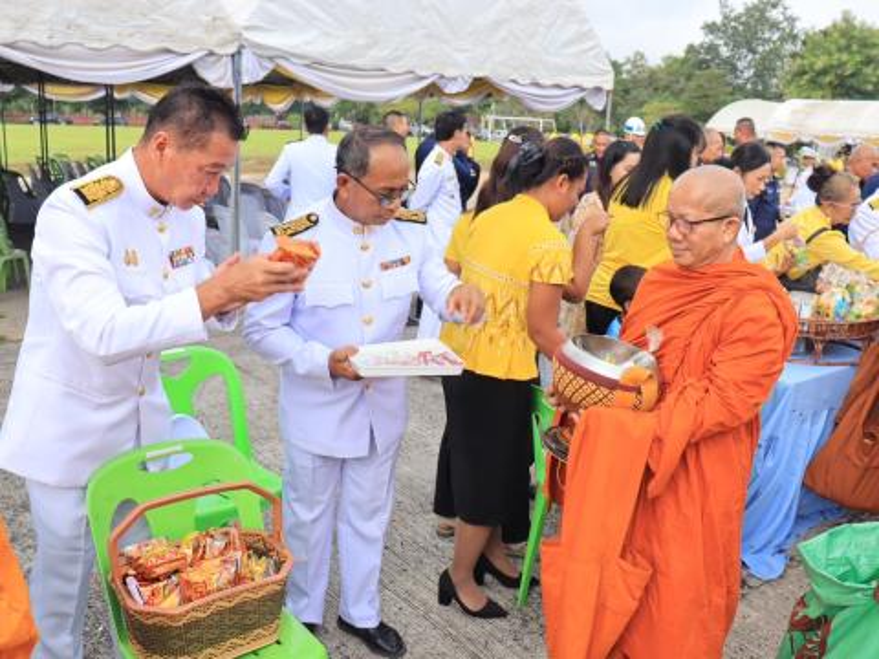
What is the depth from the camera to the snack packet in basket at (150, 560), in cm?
194.1
